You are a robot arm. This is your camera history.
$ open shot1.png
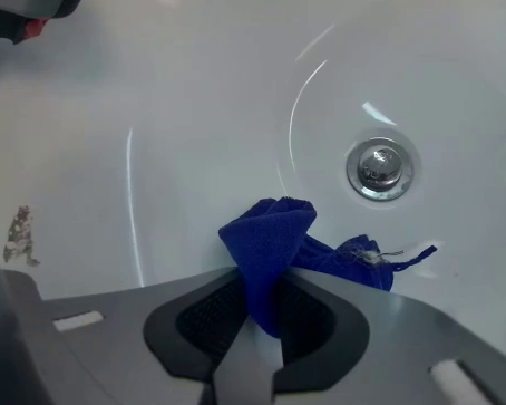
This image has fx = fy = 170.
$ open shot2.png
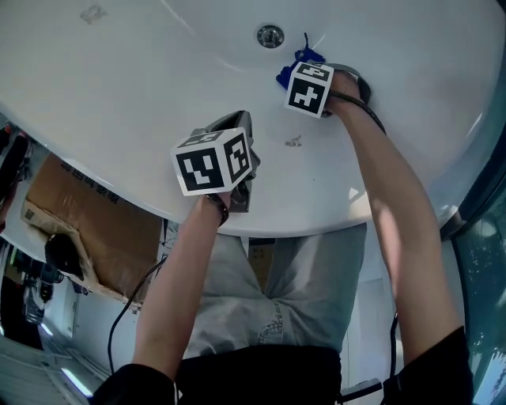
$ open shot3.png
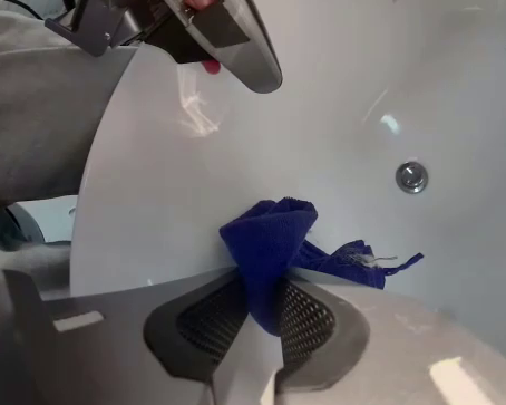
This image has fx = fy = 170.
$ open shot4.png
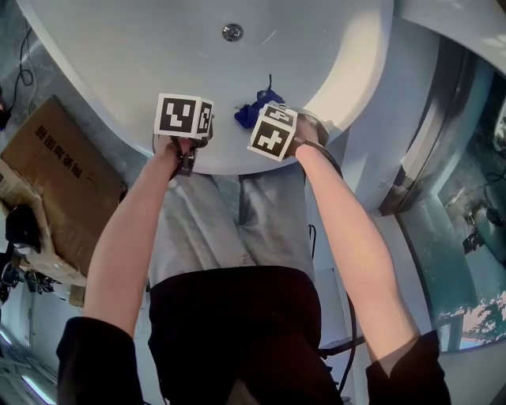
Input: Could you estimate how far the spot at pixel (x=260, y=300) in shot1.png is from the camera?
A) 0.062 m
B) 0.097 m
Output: B
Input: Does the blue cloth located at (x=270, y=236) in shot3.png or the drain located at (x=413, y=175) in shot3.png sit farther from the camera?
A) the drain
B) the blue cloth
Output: A
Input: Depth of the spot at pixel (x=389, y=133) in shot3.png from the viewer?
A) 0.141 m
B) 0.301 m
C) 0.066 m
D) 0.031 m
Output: B
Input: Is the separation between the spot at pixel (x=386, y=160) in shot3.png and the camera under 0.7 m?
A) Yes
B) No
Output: A
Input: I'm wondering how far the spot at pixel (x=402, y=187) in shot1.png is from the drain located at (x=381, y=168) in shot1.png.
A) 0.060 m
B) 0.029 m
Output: B
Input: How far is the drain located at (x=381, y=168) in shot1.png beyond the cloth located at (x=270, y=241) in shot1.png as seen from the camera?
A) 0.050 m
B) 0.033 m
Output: A
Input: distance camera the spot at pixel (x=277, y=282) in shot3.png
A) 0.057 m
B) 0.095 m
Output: B
